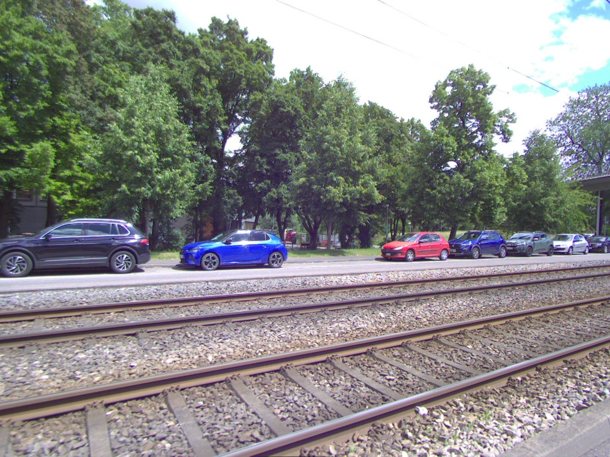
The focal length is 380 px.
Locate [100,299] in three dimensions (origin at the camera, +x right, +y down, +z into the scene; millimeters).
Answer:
(-3886, 1292, 7080)

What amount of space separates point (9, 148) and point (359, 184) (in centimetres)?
1648

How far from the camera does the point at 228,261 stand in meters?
13.3

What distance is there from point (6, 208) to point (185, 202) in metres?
11.3

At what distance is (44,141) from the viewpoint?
16.3 m

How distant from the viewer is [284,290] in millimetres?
8493

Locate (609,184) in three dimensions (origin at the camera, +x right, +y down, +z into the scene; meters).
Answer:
(30.21, -4.19, 37.62)

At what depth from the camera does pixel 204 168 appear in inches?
957

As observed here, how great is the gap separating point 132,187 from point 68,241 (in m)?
4.03

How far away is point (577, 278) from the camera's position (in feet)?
41.7

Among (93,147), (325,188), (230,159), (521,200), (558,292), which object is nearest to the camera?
(558,292)

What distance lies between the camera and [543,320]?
22.5 ft

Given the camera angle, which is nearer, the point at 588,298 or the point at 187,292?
the point at 187,292

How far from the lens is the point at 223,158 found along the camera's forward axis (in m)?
28.7

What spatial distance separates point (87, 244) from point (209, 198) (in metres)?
16.2

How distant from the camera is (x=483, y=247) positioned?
70.6 ft

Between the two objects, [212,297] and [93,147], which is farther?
[93,147]

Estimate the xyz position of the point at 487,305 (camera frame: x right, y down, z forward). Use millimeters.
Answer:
(3798, 1543, 7832)

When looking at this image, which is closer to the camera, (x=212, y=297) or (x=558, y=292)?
(x=212, y=297)

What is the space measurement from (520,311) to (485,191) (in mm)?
20182

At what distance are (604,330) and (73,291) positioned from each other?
9.62m

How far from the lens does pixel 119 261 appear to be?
1160cm

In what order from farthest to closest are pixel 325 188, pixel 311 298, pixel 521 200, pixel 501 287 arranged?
1. pixel 521 200
2. pixel 325 188
3. pixel 501 287
4. pixel 311 298
